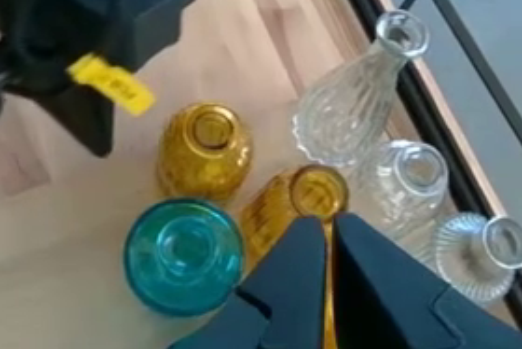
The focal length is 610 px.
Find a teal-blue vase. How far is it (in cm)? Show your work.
Location: (185, 256)
Edge pixels: (125, 258), (243, 258)
Size in the image = 243 - 125 = 118 px
True size ≈ 6.6 cm
Depth = focal length × true size / size in the image = 610 × 6.6 / 118 = 34.1 cm
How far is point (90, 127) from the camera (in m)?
0.36
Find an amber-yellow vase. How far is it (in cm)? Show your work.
Location: (206, 152)
Edge pixels: (161, 146), (250, 157)
Size in the image = √((250 - 161)² + (157 - 146)²) = 90 px
True size ≈ 5.7 cm
Depth = focal length × true size / size in the image = 610 × 5.7 / 90 = 38.6 cm
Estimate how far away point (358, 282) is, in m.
0.08
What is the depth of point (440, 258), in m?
0.38
